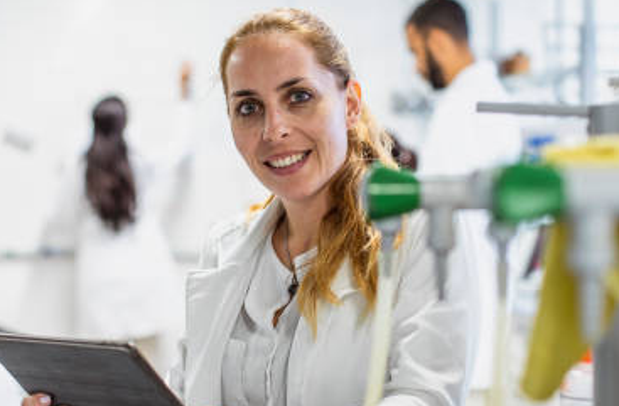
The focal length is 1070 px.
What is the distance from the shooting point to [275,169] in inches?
56.0

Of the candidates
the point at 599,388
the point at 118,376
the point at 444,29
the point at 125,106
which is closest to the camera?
the point at 599,388

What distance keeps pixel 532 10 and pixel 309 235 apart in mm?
2458

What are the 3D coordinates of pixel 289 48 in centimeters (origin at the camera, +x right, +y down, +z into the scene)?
(-3, -20, 141)

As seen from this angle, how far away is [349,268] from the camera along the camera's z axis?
1364mm

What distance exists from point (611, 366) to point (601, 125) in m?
0.19

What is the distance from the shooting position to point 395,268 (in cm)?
131

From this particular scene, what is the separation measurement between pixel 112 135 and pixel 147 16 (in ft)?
2.53

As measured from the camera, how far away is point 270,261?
149 cm

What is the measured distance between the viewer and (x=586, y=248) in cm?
55

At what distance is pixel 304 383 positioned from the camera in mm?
1332

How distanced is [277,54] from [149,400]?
528 mm

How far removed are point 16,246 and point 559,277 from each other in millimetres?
3956

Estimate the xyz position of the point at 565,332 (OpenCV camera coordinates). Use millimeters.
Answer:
(161, 82, 677)

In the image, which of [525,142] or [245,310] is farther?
[525,142]

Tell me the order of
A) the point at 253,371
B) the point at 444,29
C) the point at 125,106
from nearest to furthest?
the point at 253,371 → the point at 444,29 → the point at 125,106

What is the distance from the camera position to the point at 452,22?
312cm

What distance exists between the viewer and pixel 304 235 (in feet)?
4.88

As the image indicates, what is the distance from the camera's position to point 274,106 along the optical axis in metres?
1.41

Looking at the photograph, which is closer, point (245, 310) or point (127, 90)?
point (245, 310)

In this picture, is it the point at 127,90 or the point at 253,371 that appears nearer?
the point at 253,371

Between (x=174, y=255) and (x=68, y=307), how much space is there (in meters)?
0.49

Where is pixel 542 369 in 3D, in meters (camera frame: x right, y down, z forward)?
(0.15, 0.11, 0.68)
